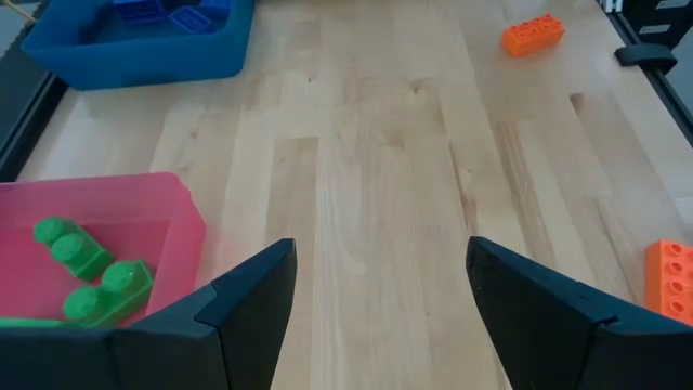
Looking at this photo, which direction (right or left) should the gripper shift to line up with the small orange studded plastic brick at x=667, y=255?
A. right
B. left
A
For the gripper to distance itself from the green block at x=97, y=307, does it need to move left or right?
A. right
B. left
A
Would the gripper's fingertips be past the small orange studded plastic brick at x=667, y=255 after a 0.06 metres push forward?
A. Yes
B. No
B
